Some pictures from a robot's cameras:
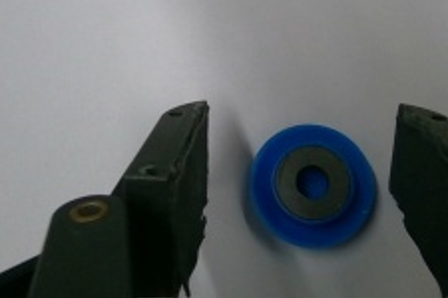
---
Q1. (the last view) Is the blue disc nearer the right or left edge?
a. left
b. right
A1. b

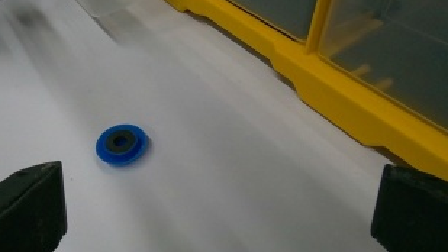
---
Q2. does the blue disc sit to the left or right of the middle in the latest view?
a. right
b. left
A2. b

